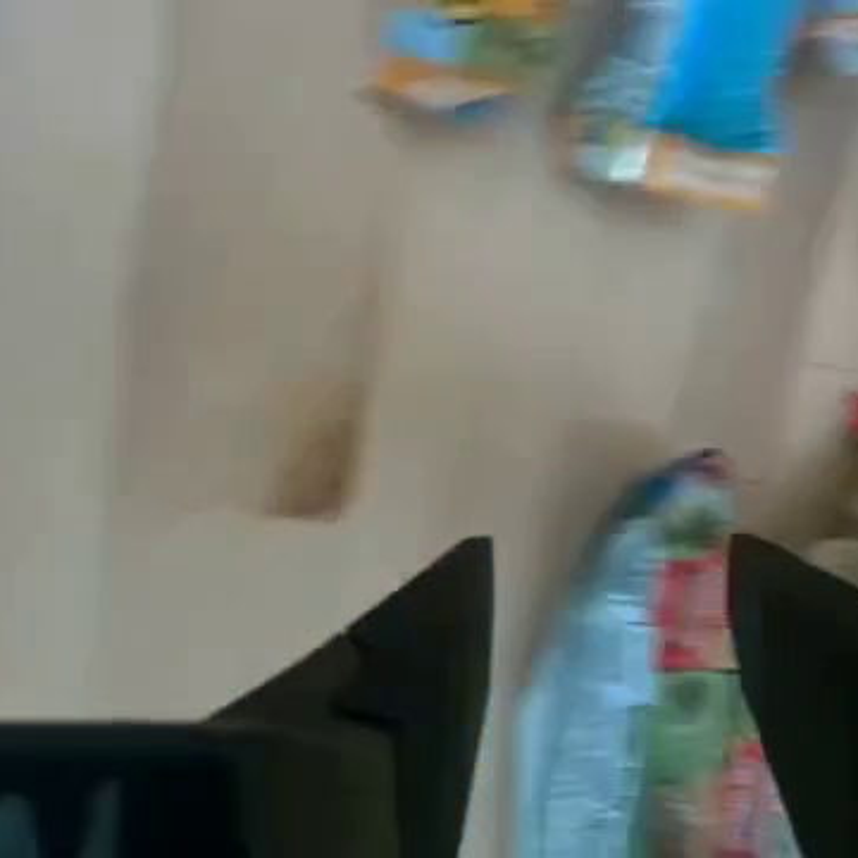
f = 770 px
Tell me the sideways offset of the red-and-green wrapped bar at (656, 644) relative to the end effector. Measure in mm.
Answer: Right: 15 millimeters.
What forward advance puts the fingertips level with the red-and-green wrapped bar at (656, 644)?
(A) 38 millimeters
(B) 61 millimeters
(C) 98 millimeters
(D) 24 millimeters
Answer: (A)
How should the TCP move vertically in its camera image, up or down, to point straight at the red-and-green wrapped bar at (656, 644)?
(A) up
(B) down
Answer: (B)
